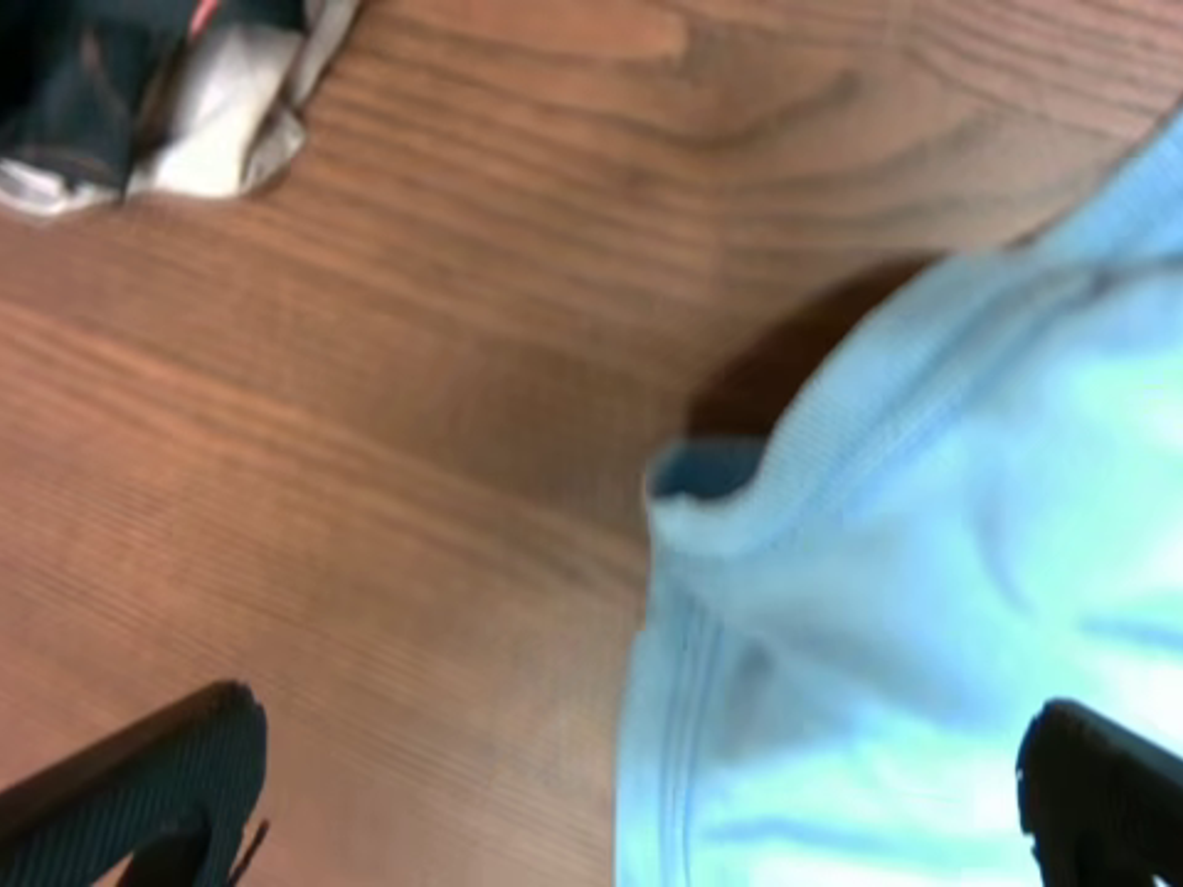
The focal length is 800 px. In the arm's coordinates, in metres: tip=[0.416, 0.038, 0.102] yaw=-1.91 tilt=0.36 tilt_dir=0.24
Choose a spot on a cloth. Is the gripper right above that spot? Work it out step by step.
Cloth: at (1080, 496)
Where the gripper would land: (730, 519)
Offset right in the image ≈ 0.079 m
Offset up in the image ≈ 0.009 m
Image right, in the arm's axes = (cos(yaw), sin(yaw)) = (cos(-1.91), sin(-1.91)) = (-0.333, -0.943)
Image up, in the arm's axes = (-sin(yaw), cos(yaw)) = (0.943, -0.333)
Move = offset right × image right + offset up × image up = 0.079 × (-0.333, -0.943) + 0.009 × (0.943, -0.333) = (-0.018, -0.077) m
Goal = tip + move = (0.416, 0.038) + (-0.018, -0.077) = (0.398, -0.039) m
Length of the move = √((-0.018)² + (-0.077)²) = 0.079 m
Lined up (within 0.02 m)? 0.079 ≥ 0.02, so no
